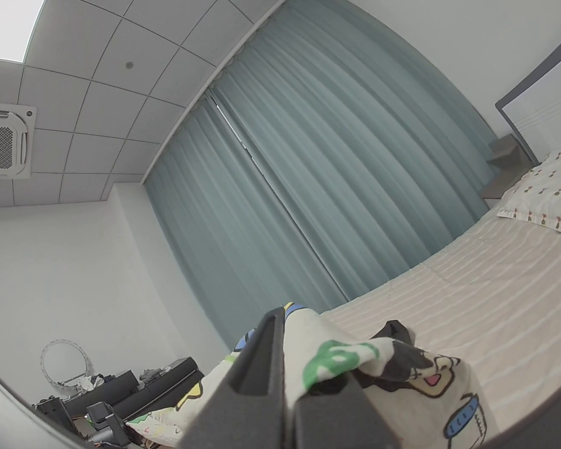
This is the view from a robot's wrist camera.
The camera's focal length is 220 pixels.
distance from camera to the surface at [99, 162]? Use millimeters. The surface at [99, 162] lies at roughly 2068 mm from the camera.
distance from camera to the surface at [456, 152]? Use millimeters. The surface at [456, 152] lies at roughly 1239 mm from the camera.
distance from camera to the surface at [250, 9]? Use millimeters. The surface at [250, 9] lies at roughly 1476 mm from the camera.
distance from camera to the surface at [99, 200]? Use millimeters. The surface at [99, 200] lies at roughly 2588 mm from the camera.
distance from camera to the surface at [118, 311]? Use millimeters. The surface at [118, 311] lies at roughly 2131 mm from the camera.
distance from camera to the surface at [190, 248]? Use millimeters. The surface at [190, 248] lies at roughly 2552 mm from the camera.
